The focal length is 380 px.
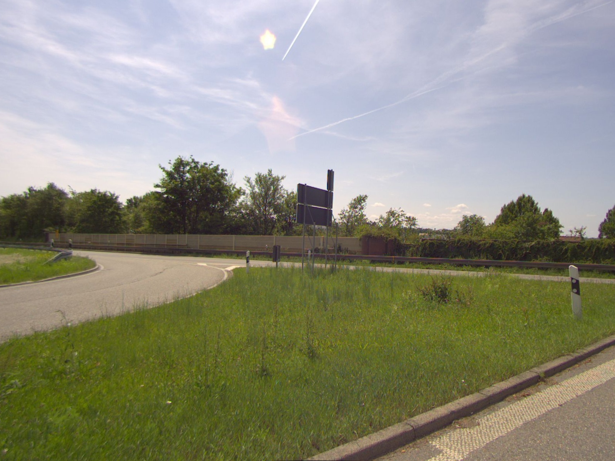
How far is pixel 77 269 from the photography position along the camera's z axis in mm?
15949

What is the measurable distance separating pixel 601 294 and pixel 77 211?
64.1 m

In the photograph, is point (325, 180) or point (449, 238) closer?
point (325, 180)

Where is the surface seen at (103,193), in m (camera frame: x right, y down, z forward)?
(-31.07, -5.45, 58.62)

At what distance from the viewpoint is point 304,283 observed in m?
10.7

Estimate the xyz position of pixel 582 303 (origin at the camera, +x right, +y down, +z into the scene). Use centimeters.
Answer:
(547, 140, 739)

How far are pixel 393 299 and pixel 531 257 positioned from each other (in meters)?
20.0

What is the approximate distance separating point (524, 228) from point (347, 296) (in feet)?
89.8

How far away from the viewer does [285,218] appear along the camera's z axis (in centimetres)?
4411

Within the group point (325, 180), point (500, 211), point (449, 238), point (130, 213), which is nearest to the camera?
point (325, 180)

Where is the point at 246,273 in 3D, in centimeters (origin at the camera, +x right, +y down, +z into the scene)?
(-211, 144, 1313)

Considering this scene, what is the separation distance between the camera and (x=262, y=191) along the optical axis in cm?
4508

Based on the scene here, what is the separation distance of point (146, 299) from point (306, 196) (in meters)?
8.13

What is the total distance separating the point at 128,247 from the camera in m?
46.9

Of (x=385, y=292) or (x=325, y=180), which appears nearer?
(x=385, y=292)

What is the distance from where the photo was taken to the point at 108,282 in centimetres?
1216

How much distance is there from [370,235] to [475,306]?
900 inches

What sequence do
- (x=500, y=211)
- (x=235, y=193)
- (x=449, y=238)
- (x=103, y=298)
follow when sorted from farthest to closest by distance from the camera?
(x=500, y=211) > (x=235, y=193) > (x=449, y=238) > (x=103, y=298)

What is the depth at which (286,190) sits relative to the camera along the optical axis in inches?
1967

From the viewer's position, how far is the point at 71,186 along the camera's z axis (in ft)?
204

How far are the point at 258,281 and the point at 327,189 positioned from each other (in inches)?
290

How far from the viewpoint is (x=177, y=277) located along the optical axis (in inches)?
546

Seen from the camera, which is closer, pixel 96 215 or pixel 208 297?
pixel 208 297
